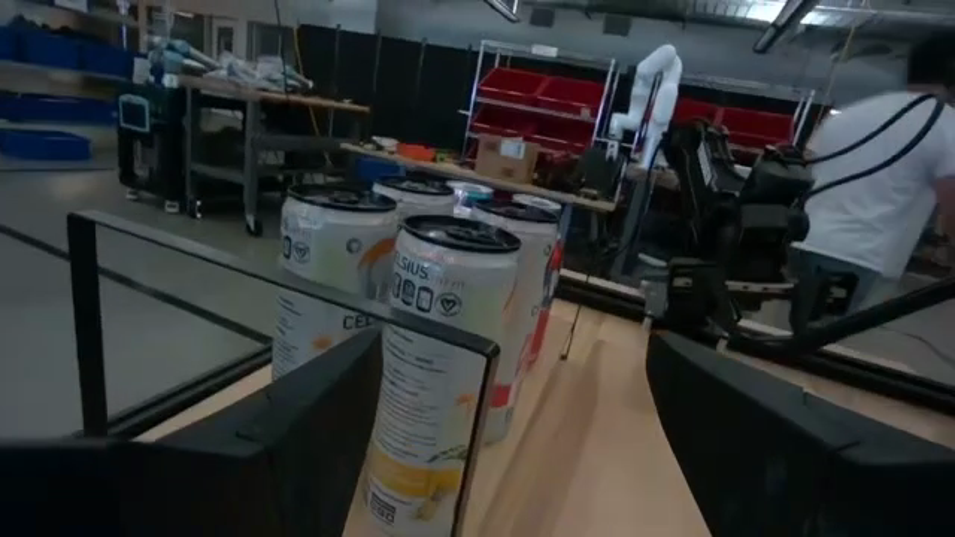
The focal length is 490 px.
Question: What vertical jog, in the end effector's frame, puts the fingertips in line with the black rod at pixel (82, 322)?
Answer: 4.8 cm down

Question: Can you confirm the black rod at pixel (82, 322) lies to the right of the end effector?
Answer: No

